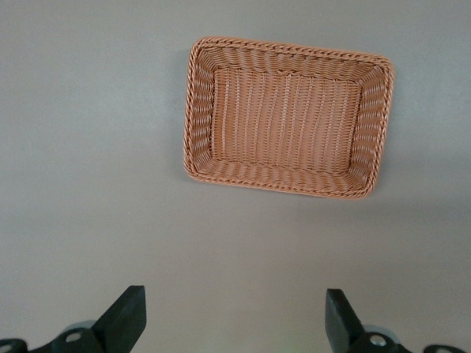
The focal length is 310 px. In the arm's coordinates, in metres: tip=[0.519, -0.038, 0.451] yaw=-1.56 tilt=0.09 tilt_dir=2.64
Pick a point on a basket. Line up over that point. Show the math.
Basket: at (199, 115)
Going straight down, the gripper lands at: (259, 188)
Offset right in the picture: about -0.107 m
Offset up in the picture: about 0.131 m
Picture right, in the arm's axes = (cos(yaw), sin(yaw)) = (cos(-1.56), sin(-1.56)) = (0.011, -1.000)
Picture up, in the arm's axes = (-sin(yaw), cos(yaw)) = (1.000, 0.011)
Move = offset right * picture right + offset up * picture up = -0.107 * (0.011, -1.000) + 0.131 * (1.000, 0.011) = (0.130, 0.108) m
Goal = tip + move = (0.519, -0.038) + (0.130, 0.108) = (0.649, 0.070) m
Distance to move = sqrt(0.130^2 + 0.108^2) = 0.169 m
Lined up already (within 0.02 m)? 0.169 >= 0.02, so no
